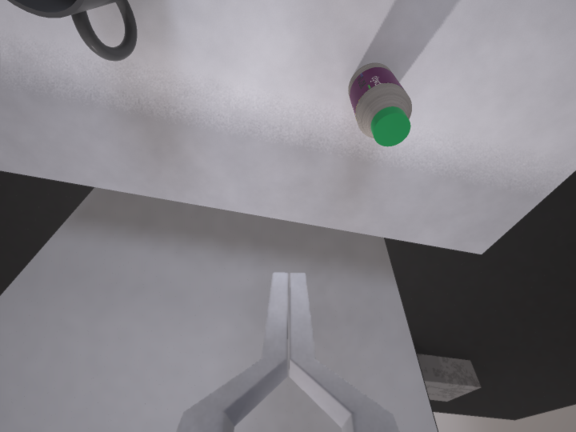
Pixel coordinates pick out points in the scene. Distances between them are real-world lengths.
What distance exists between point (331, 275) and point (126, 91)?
23.91 inches

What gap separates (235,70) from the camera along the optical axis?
0.984 ft

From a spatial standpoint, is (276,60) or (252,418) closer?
(276,60)

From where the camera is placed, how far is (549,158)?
357 millimetres

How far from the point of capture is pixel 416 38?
0.894ft

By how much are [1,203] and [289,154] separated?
195.4cm

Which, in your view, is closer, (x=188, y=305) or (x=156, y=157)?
(x=156, y=157)

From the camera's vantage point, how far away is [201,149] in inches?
14.51

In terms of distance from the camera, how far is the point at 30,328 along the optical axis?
0.52 meters

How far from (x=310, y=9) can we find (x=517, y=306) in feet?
8.54

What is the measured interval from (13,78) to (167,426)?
21.20 inches

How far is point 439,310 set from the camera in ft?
7.03

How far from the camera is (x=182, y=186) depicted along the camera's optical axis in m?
0.41

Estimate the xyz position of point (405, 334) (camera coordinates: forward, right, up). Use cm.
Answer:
(67.2, 28.3, -28.4)

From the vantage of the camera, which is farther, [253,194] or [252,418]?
[252,418]

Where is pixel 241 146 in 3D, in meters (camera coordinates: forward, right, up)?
(0.363, -0.061, 0.091)

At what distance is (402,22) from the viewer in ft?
0.87
